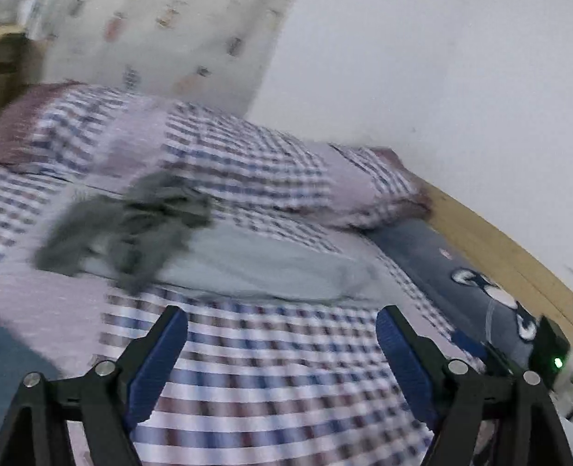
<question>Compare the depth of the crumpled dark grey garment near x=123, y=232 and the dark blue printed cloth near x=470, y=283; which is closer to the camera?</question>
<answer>crumpled dark grey garment</answer>
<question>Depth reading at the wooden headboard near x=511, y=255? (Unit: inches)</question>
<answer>38.3</answer>
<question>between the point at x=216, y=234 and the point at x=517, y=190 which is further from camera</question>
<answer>point at x=517, y=190</answer>
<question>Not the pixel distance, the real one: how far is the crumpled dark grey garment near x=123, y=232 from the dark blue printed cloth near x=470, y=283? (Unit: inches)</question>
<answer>44.7</answer>
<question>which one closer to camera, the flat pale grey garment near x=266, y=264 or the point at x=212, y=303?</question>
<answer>point at x=212, y=303</answer>
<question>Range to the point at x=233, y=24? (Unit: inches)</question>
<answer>41.5</answer>
